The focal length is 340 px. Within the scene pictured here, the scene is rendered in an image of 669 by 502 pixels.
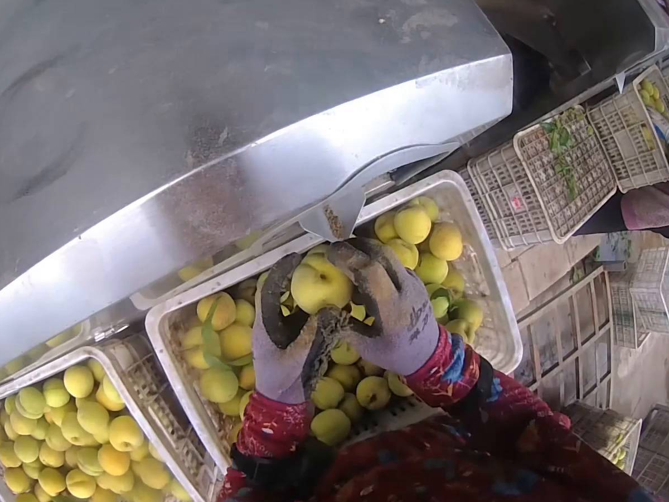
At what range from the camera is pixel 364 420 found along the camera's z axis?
0.558m

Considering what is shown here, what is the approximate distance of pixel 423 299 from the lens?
0.962ft

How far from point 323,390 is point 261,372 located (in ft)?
0.910

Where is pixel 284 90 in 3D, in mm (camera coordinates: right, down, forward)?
(-23, -81, 159)

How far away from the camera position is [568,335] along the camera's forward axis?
170.5 centimetres

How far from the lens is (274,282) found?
0.316 meters

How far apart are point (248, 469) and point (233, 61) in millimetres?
346

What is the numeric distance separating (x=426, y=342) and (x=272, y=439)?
17.0 centimetres

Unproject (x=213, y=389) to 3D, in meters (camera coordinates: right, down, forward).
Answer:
(-0.176, 0.207, 0.459)

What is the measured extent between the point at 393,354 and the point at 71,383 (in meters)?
0.568

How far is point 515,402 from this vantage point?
12.19 inches

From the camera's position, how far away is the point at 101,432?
0.436 meters

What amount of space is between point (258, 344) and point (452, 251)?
0.381 m

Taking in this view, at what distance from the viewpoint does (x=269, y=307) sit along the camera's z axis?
12.25 inches

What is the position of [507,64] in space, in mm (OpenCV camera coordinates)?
(132, -134, 202)

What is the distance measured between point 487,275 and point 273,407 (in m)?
0.421

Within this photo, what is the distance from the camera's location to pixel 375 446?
42.1cm

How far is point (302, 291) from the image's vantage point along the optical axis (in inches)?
11.85
